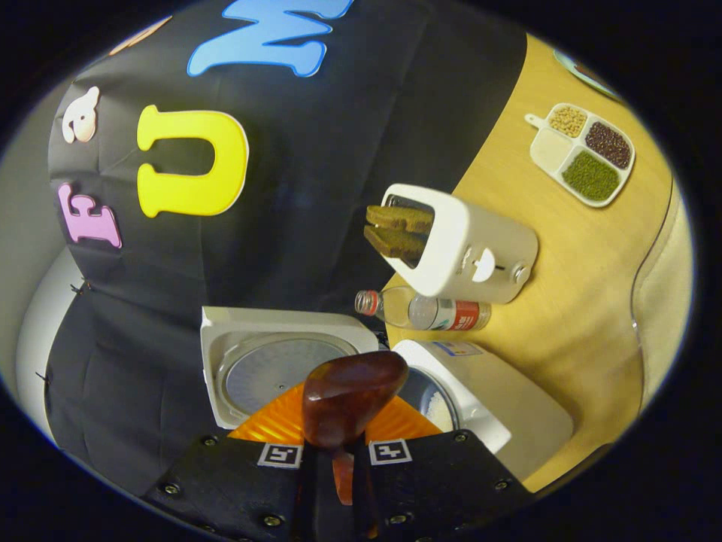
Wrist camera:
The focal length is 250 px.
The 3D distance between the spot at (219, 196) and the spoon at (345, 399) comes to 0.541 m.
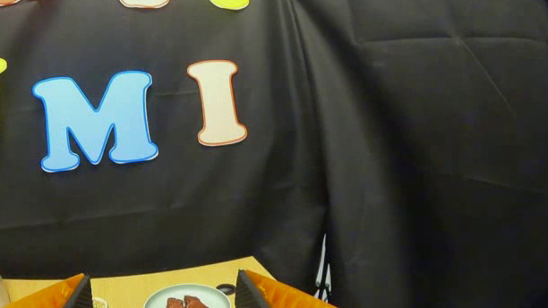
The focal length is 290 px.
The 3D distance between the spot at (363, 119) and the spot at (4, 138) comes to 1.060 m.
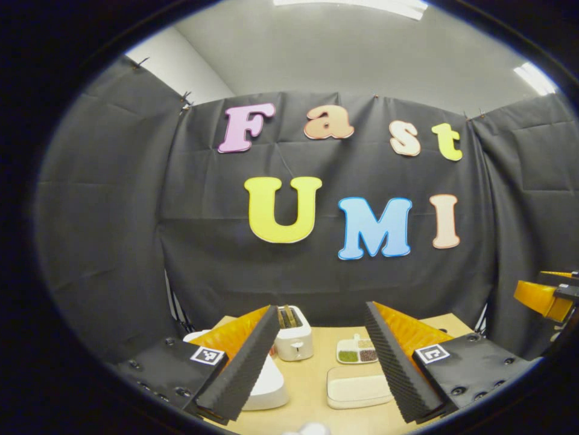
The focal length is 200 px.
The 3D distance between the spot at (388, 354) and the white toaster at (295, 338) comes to 0.603 m.
